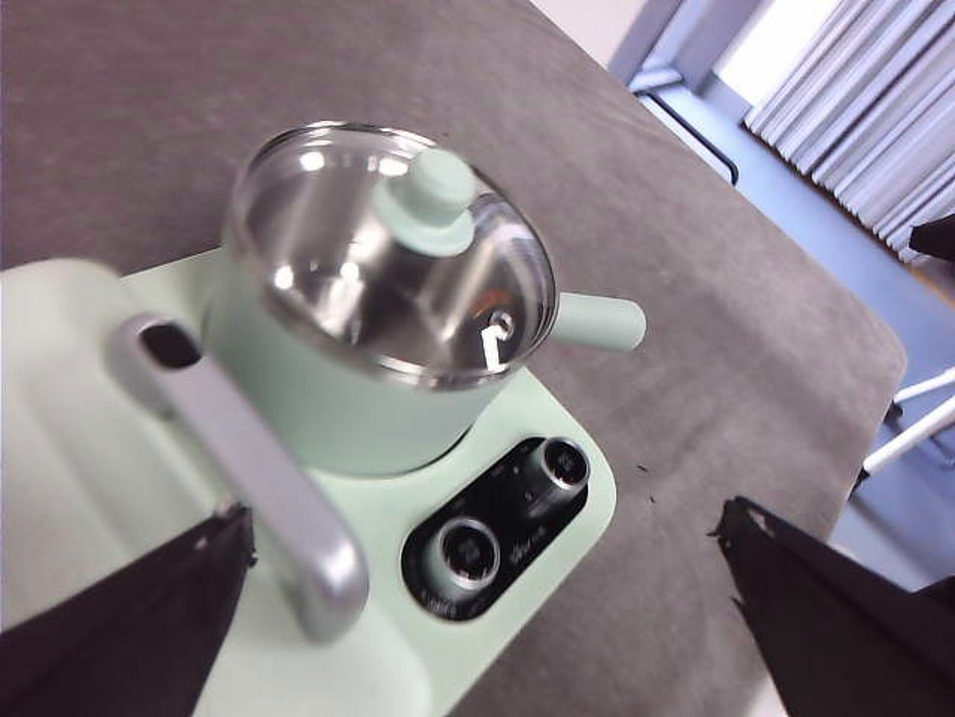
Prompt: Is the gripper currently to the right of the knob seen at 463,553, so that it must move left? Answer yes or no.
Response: yes

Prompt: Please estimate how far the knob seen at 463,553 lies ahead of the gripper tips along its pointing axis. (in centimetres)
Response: 16.0 centimetres

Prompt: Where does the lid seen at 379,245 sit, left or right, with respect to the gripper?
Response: left

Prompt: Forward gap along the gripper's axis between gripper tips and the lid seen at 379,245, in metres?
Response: 0.193 metres

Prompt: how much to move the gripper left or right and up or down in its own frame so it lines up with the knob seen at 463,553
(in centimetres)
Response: left 1.3 centimetres and down 12.5 centimetres

